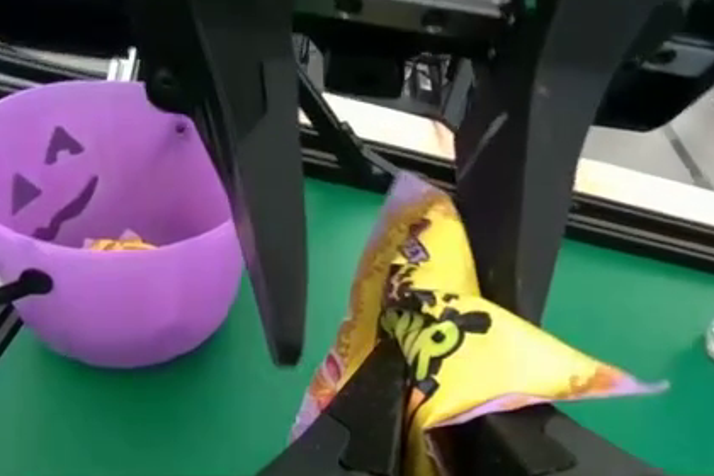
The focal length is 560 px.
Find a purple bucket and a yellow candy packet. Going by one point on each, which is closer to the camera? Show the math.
Purple bucket: pixel (75, 167), depth: about 38.8 cm
Yellow candy packet: pixel (490, 366), depth: about 7.9 cm
Compare the depths: 7.9 < 38.8
Closer to the camera: yellow candy packet
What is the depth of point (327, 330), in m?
0.438
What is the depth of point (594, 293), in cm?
54.6
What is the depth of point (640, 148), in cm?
278.6
